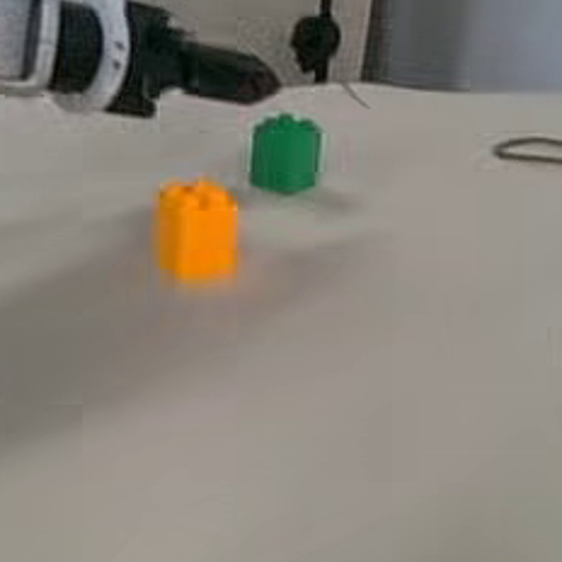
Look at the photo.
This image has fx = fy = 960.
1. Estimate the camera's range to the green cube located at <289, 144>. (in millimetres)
594
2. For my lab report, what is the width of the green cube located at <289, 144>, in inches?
1.7
